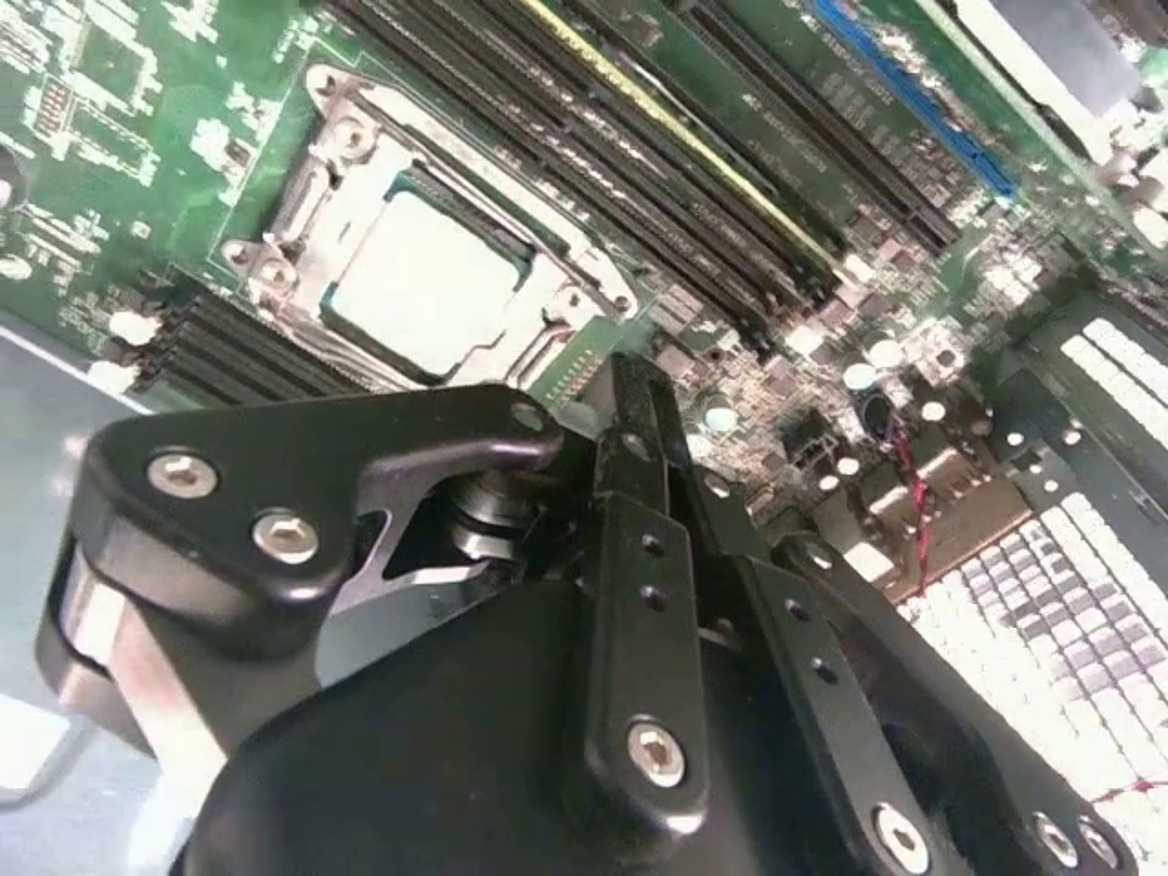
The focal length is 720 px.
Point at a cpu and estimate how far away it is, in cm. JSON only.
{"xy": [429, 285], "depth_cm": 20.2}
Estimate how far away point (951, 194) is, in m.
0.188
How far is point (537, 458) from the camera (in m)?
0.108
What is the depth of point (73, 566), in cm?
7.2
